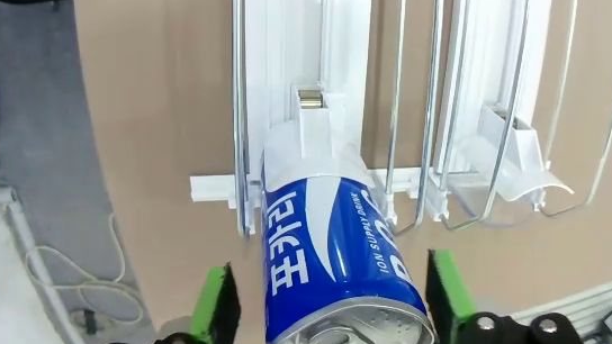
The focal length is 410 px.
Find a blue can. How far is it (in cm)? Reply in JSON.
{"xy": [350, 332], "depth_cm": 10.8}
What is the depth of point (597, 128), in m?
0.268
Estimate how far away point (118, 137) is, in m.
0.220
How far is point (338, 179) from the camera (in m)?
0.156
